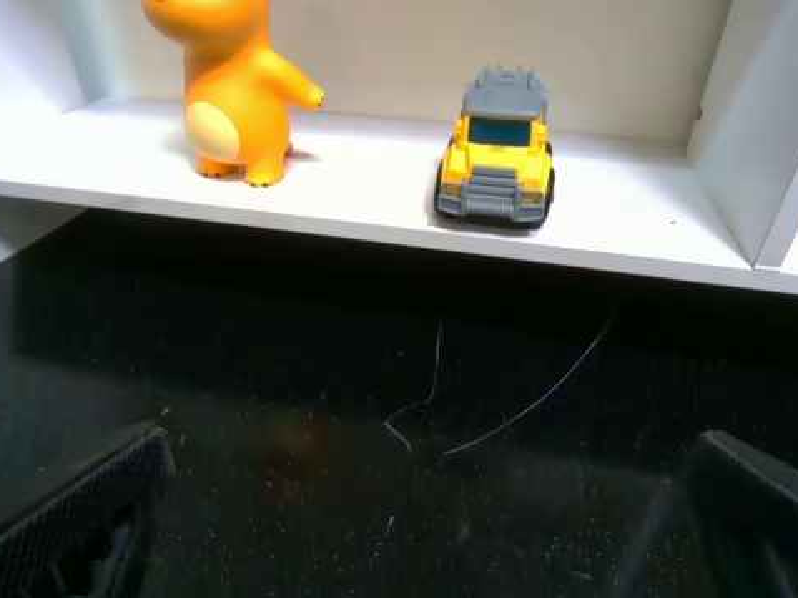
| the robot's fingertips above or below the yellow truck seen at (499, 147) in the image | below |
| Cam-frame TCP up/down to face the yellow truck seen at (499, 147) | up |
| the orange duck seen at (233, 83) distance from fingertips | 28.0 cm |
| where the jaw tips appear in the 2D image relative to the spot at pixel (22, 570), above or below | above |
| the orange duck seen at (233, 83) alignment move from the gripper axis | 10.9 cm left; 4.8 cm up |
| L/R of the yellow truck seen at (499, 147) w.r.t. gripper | right |
